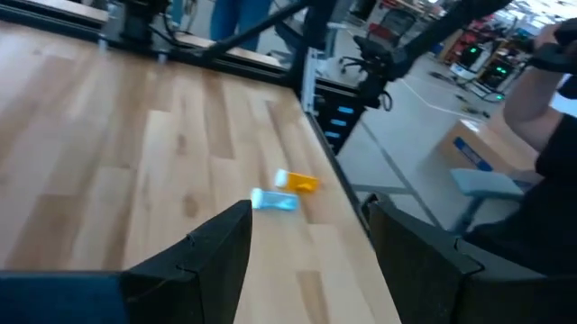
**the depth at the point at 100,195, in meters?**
0.323 m

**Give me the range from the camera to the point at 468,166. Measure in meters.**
2.638 m

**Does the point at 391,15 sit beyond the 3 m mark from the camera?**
yes

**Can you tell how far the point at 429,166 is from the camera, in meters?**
2.567 m

